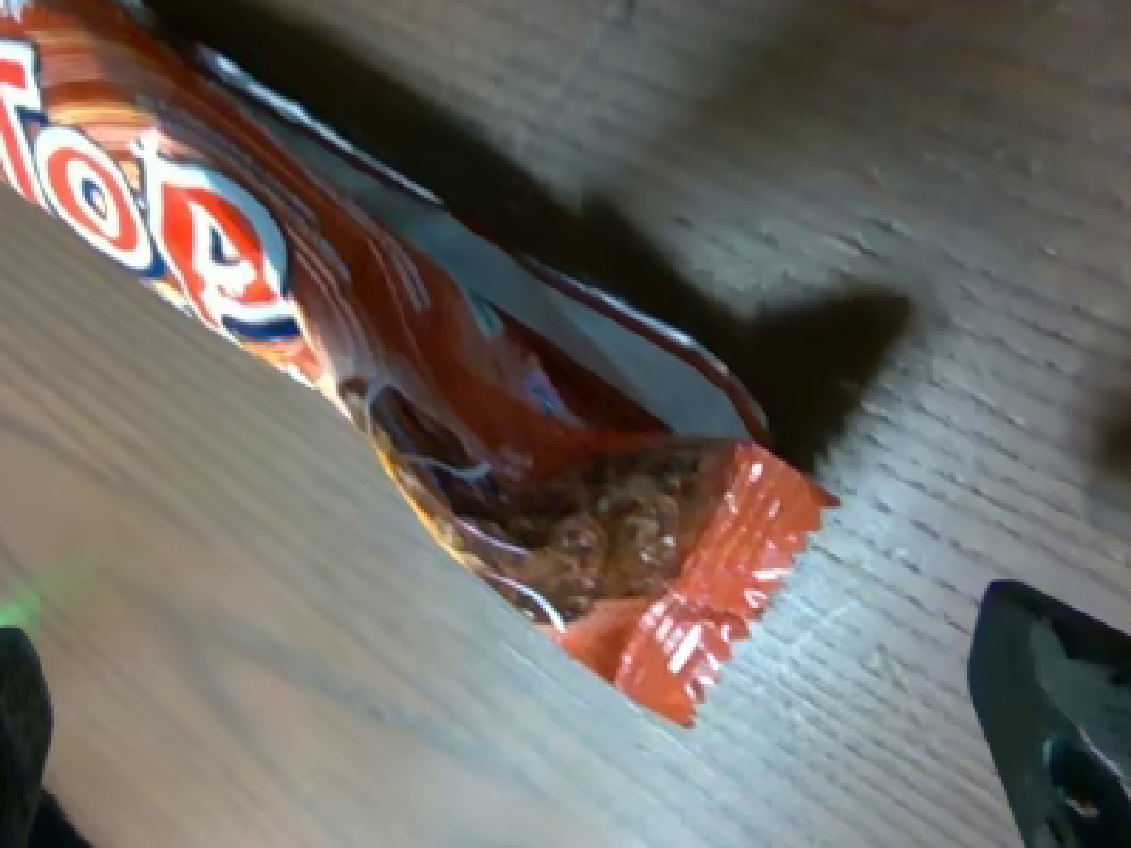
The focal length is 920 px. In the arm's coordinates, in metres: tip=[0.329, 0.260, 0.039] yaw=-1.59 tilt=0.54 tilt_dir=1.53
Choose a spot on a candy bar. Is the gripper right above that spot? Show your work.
Candy bar: pixel (352, 354)
Spot straight below the gripper: (563, 588)
Gap right in the picture ≈ -0.034 m
Gap up in the picture ≈ 0.020 m
Picture right, in the arm's axes = (cos(yaw), sin(yaw)) = (cos(-1.59), sin(-1.59)) = (-0.019, -1.000)
Picture up, in the arm's axes = (-sin(yaw), cos(yaw)) = (1.000, -0.019)
Move = gap right · picture right + gap up · picture up = -0.034 · (-0.019, -1.000) + 0.020 · (1.000, -0.019) = (0.021, 0.034) m
New position = tip + move = (0.329, 0.260) + (0.021, 0.034) = (0.350, 0.294) m
Distance to move = √(0.021² + 0.034²) = 0.040 m
Lined up (within 0.02 m)? 0.040 ≥ 0.02, so no
